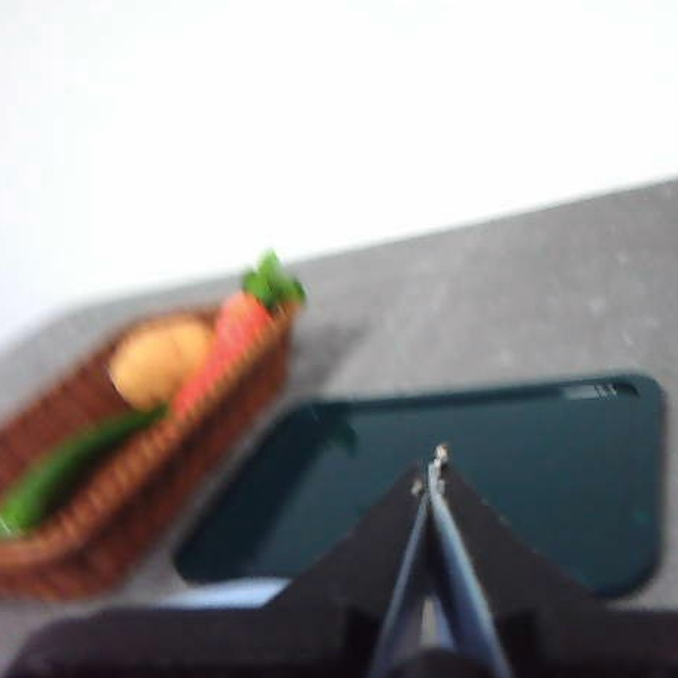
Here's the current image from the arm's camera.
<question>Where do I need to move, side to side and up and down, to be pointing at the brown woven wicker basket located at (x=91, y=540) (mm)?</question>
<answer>left 176 mm and down 146 mm</answer>
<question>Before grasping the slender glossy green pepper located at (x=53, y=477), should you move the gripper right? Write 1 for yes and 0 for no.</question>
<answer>0</answer>
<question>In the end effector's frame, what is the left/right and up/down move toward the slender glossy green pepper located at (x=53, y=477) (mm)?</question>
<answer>left 250 mm and down 167 mm</answer>
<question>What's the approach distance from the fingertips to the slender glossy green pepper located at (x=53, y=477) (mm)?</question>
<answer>about 279 mm</answer>
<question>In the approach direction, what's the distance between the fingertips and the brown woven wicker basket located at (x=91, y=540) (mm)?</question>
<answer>about 184 mm</answer>
